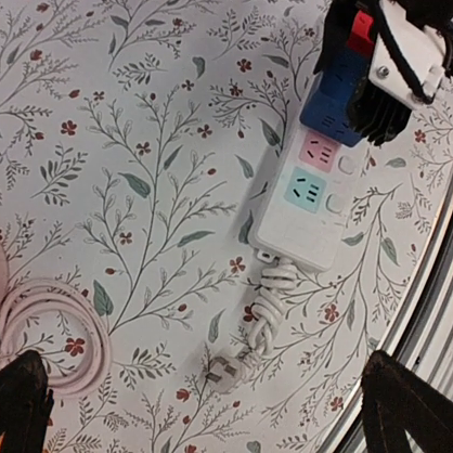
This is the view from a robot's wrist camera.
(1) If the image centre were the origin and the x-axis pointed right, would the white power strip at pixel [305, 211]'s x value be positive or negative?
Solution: positive
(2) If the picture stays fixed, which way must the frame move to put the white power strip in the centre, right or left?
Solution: right
